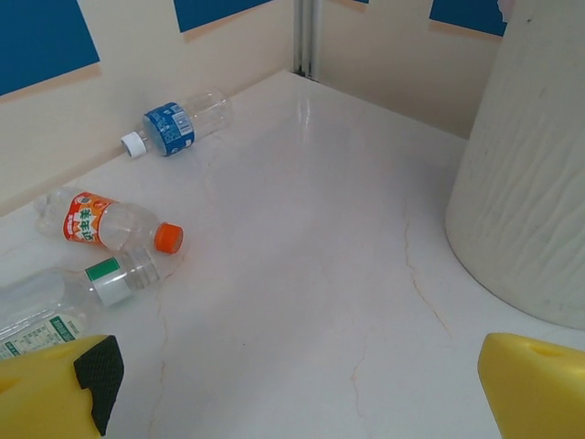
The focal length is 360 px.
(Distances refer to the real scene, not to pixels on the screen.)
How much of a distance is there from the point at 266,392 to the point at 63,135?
0.403m

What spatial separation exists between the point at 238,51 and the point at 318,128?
0.659 feet

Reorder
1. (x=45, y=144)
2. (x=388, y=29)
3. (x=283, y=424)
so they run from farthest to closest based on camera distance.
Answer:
1. (x=388, y=29)
2. (x=45, y=144)
3. (x=283, y=424)

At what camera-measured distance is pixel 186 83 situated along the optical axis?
0.565 meters

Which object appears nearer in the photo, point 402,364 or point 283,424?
point 283,424

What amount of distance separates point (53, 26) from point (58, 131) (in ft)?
0.394

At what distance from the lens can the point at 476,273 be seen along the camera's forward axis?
37.1 centimetres

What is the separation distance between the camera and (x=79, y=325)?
0.306 m

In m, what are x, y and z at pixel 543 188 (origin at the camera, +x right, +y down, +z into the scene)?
(0.194, -0.023, 0.276)

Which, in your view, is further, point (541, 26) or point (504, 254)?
point (504, 254)

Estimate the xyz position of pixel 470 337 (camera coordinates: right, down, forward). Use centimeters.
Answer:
(16.4, 10.9, 33.0)

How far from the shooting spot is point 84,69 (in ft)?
1.443

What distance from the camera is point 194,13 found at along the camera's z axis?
517 millimetres

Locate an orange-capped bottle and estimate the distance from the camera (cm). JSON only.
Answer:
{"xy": [105, 222], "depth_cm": 35.8}

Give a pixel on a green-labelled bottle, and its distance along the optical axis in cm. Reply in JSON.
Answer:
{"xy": [87, 291], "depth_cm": 31.1}

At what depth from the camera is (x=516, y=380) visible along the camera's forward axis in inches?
3.10

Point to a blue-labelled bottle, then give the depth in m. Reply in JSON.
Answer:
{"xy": [175, 123], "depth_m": 0.485}

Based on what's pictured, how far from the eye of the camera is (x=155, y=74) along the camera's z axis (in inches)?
20.33

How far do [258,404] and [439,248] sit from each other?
0.253 meters

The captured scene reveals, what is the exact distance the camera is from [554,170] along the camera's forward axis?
0.860ft
